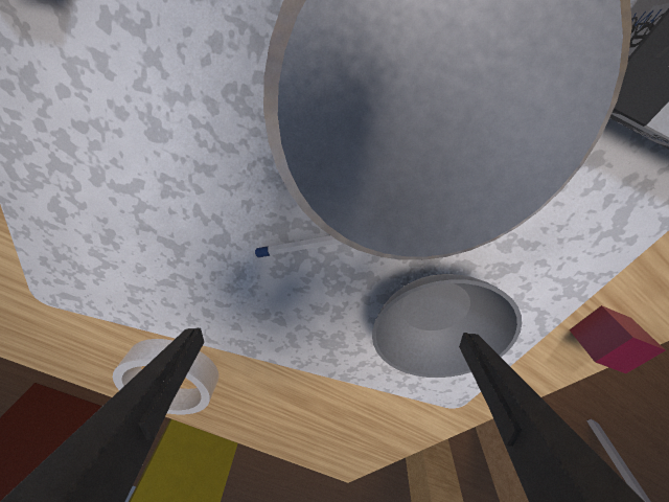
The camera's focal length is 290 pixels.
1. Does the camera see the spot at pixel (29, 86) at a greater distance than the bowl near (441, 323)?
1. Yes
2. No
2
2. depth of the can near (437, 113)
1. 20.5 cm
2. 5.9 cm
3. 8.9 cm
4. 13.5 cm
2
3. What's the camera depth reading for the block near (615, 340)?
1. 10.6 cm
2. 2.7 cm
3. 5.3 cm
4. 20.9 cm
4
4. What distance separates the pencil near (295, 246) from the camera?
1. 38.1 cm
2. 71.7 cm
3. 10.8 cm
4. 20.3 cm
4
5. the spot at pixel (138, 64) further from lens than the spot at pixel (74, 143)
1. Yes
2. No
2
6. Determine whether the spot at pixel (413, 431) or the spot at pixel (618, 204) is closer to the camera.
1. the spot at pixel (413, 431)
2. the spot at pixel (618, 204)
2
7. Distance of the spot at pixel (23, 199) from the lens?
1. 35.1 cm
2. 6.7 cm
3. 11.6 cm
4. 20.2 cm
4
